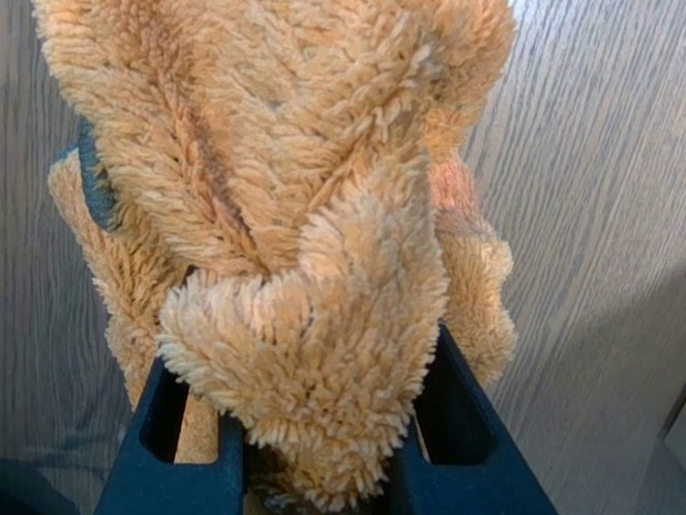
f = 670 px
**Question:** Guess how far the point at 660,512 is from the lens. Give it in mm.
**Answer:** ~613 mm

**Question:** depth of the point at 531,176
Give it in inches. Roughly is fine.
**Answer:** ~18 in

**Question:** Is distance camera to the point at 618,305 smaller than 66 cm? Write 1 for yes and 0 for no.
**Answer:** 1

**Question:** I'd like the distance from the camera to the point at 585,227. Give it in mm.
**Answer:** ~481 mm

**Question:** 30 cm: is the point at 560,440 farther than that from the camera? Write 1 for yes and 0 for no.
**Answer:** 1

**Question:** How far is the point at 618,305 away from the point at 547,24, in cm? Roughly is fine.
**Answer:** ~21 cm

